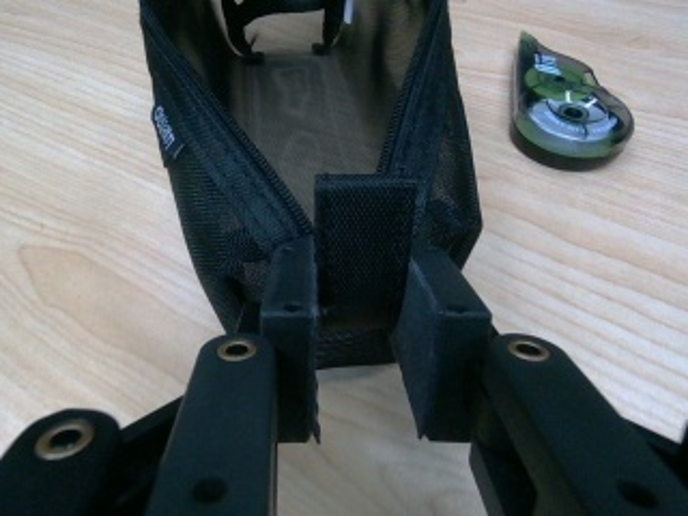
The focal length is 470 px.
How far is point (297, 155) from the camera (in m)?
0.21
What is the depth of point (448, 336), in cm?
7.4
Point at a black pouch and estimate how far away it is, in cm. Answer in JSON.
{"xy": [310, 130], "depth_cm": 22.2}
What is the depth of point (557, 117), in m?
0.20
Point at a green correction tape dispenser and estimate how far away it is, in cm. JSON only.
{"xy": [570, 119], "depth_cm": 20.4}
